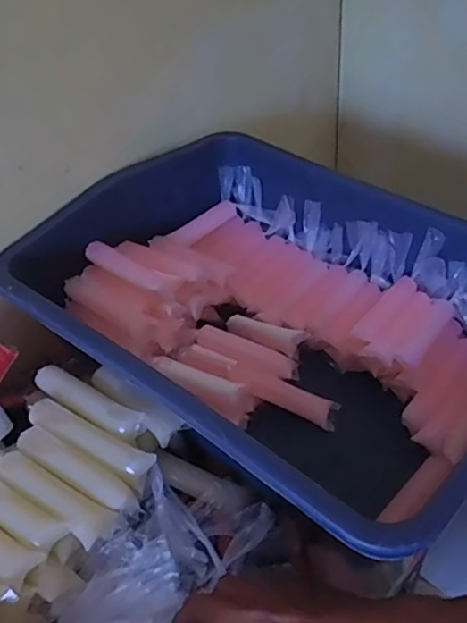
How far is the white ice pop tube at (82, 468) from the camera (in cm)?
45.8
